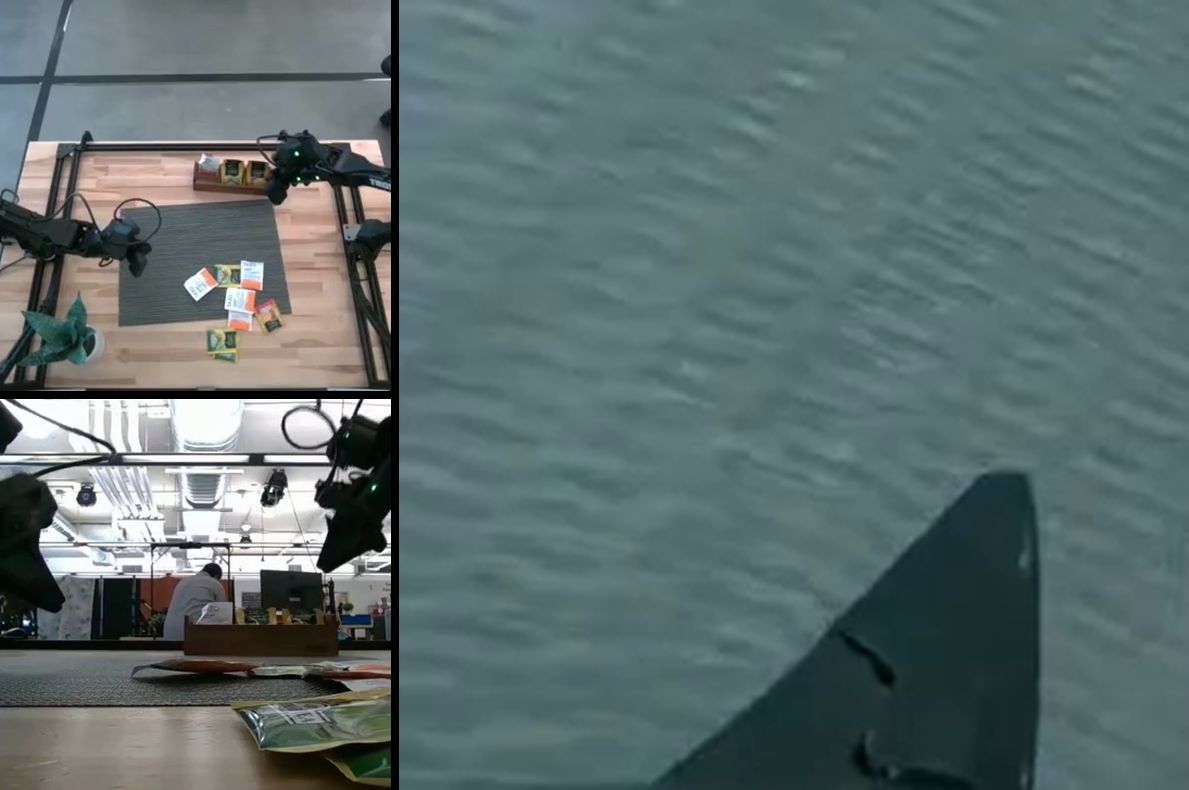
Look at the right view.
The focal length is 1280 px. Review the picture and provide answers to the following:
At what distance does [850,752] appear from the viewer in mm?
64

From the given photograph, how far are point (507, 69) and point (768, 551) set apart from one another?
7.4 centimetres

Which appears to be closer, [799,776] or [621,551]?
[799,776]

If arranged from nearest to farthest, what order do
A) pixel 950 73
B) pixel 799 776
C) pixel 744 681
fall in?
pixel 799 776 < pixel 744 681 < pixel 950 73

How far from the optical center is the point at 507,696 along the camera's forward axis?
155 millimetres

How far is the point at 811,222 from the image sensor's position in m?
0.180

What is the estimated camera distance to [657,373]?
0.169 metres

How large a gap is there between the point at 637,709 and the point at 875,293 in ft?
0.203

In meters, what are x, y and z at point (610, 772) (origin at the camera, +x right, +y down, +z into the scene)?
(-0.020, 0.043, 0.154)

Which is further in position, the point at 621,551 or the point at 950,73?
the point at 950,73

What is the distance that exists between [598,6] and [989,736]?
0.472 feet

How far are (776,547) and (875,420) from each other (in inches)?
0.85

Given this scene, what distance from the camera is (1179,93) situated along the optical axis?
19.8 centimetres

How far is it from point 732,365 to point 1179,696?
7.4 centimetres

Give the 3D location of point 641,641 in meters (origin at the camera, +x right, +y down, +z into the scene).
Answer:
(-0.017, 0.029, 0.159)

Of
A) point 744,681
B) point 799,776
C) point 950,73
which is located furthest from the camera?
point 950,73

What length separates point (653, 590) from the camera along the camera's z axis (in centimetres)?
16.1

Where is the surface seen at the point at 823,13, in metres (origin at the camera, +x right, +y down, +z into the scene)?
(0.005, -0.057, 0.191)

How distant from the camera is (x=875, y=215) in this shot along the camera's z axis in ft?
0.597

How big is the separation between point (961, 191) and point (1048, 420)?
0.119 feet

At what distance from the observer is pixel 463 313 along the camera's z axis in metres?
0.168

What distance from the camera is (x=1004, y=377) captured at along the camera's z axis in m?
0.177
